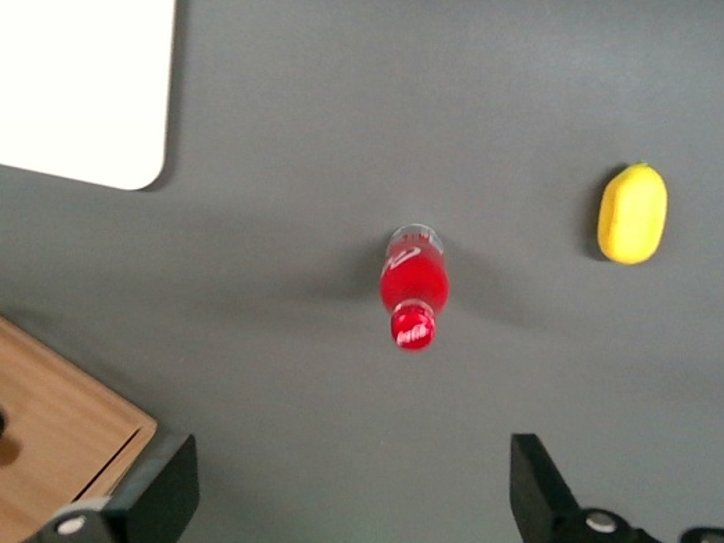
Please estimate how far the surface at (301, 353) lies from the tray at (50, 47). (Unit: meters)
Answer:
0.36
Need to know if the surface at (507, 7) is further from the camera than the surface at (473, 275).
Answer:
No.
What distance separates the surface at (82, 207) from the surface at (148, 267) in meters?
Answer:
0.08
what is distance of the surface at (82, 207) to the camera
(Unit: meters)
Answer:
0.52
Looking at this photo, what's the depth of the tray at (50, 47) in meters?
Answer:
0.47
